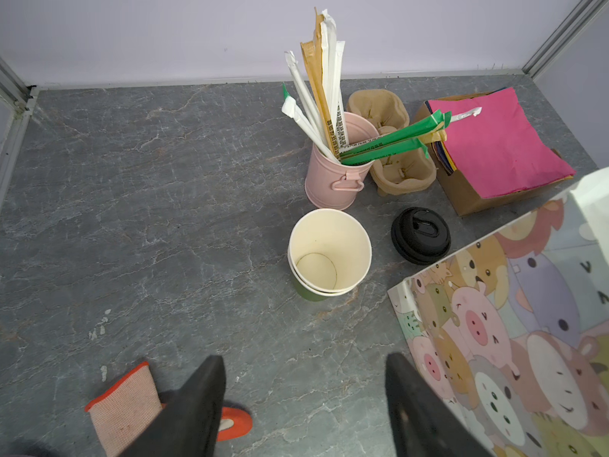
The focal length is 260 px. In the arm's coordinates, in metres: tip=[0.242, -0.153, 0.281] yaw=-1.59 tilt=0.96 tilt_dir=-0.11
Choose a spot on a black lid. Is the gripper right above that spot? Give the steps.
Black lid: at (420, 235)
Spot straight below the gripper: (273, 370)
Gap right in the picture ≈ 0.217 m
Gap up in the picture ≈ 0.171 m
Picture right, in the arm's axes = (cos(yaw), sin(yaw)) = (cos(-1.59), sin(-1.59)) = (-0.019, -1.000)
Picture up, in the arm's axes = (-sin(yaw), cos(yaw)) = (1.000, -0.019)
Move = gap right × picture right + gap up × picture up = 0.217 × (-0.019, -1.000) + 0.171 × (1.000, -0.019) = (0.167, -0.220) m
Goal = tip + move = (0.242, -0.153) + (0.167, -0.220) = (0.409, -0.373) m
Length of the move = √(0.167² + (-0.220)²) = 0.276 m
Lined up (within 0.02 m)? 0.276 ≥ 0.02, so no
